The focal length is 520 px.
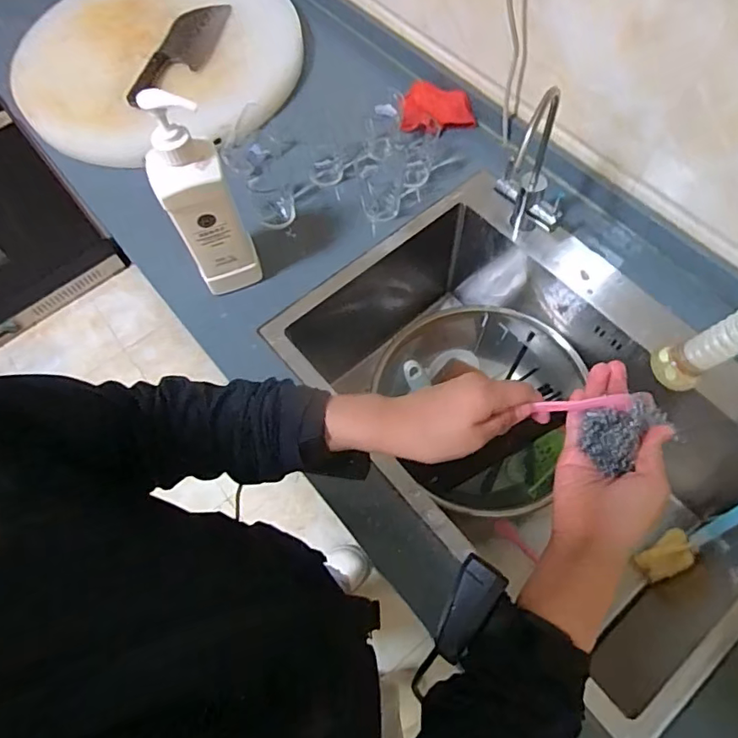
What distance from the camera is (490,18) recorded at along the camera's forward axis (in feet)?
2.467

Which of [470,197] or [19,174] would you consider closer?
[470,197]

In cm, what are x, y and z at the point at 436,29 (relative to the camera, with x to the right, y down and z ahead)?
(11.0, -55.5, 85.7)

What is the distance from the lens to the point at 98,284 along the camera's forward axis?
5.572ft

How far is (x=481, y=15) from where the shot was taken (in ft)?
2.489

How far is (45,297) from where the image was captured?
1.644 metres

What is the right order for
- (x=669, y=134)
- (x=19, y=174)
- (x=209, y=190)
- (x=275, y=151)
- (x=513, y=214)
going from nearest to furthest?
(x=209, y=190)
(x=669, y=134)
(x=513, y=214)
(x=275, y=151)
(x=19, y=174)

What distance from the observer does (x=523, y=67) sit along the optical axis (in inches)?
29.81

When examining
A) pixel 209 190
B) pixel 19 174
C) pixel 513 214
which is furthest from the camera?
pixel 19 174

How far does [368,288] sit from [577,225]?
392 millimetres

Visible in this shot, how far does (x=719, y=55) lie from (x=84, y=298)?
172.4 cm

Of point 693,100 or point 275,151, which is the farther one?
point 275,151

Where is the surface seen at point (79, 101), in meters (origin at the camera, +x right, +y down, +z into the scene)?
(-0.478, -0.441, 0.867)

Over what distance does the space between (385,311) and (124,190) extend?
0.508 metres

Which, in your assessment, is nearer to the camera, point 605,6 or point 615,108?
point 605,6

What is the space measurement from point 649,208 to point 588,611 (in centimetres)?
61.6

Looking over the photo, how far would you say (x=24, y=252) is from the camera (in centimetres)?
156.9

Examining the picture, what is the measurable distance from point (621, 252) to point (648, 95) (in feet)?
0.709

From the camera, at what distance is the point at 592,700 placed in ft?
1.872

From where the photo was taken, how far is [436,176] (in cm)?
83.8

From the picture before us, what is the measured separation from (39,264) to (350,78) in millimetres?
1181

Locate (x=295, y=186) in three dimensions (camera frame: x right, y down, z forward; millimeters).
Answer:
(-117, -292, 839)

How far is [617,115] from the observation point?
2.311 ft
